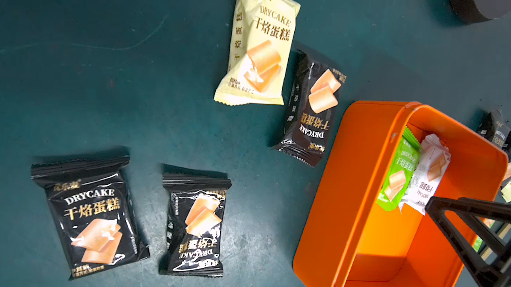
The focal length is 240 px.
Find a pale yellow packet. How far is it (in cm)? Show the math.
Pixel: (263, 25)
Edges: (231, 39), (291, 46)
Span in pixels = sqrt((291 - 231)^2 + (46 - 39)^2) = 60 px
Actual span ≈ 4.2 cm
Distance from the camera = focal length * actual span / span in pixels = 240 * 4.2 / 60 = 16.8 cm
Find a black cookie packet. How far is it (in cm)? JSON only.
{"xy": [318, 80], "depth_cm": 18.9}
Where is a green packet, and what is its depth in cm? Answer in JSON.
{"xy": [406, 158], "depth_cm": 24.9}
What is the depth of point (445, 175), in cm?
28.9
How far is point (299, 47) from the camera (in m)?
0.192
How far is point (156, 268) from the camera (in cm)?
19.4
